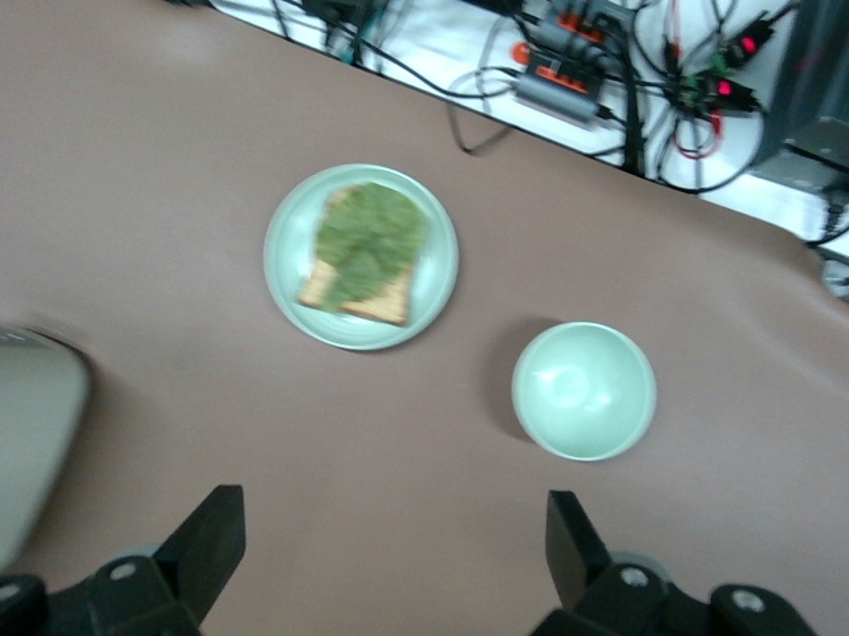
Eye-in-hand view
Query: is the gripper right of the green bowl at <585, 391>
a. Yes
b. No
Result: b
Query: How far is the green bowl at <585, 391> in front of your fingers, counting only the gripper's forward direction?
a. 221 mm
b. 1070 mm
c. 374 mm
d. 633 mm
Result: c
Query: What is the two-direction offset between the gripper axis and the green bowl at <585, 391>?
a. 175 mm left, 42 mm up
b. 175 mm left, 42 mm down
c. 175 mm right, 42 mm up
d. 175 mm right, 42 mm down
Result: d
